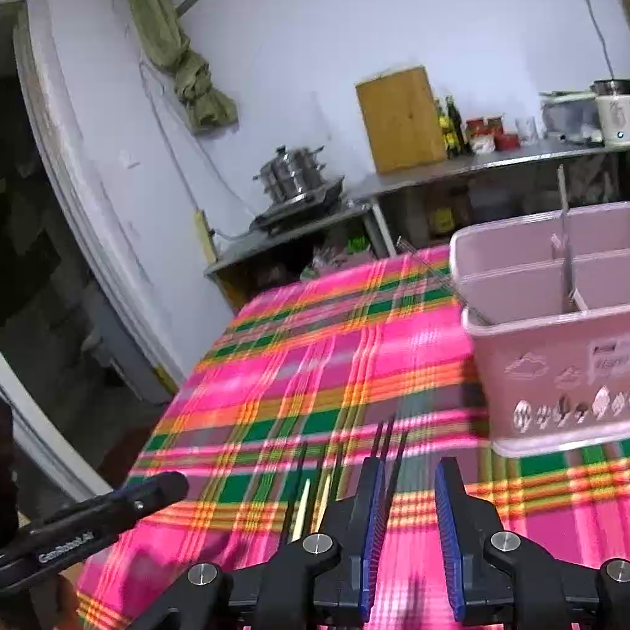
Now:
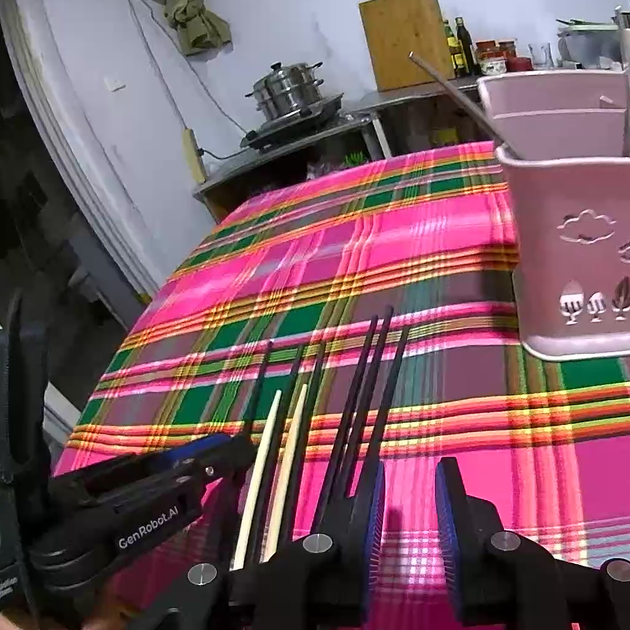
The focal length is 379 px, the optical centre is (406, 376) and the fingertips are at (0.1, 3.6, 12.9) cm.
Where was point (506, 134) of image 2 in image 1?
[469, 296]
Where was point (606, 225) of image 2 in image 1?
[541, 365]
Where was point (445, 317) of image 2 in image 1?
[435, 422]
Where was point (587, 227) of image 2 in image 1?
[527, 368]
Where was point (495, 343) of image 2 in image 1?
[471, 444]
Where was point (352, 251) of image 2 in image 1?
[360, 359]
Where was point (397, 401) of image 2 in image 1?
[399, 489]
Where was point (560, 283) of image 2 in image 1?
[513, 404]
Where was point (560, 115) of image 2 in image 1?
[511, 274]
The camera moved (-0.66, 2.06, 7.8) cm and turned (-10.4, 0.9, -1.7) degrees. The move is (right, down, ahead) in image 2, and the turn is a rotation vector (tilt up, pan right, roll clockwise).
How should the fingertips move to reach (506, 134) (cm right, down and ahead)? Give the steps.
Same point in image 1: (469, 296)
Lens distortion: too large to triangulate
Depth ≈ 14.8 cm
Right of the camera ≈ 4.7 cm
Down from the camera ≈ -11.5 cm
Offset = (right, down, depth) − fingertips = (4.7, -11.5, 14.8) − (0.1, 3.6, 12.9) = (4.6, -15.1, 1.9) cm
Between the fingers? no
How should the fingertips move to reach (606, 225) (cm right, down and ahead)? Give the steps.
Same point in image 1: (541, 365)
Lens distortion: too large to triangulate
Depth ≈ 13.6 cm
Right of the camera ≈ 8.5 cm
Down from the camera ≈ -6.5 cm
Offset = (right, down, depth) − fingertips = (8.5, -6.5, 13.6) − (0.1, 3.6, 12.9) = (8.4, -10.1, 0.7) cm
Between the fingers? no
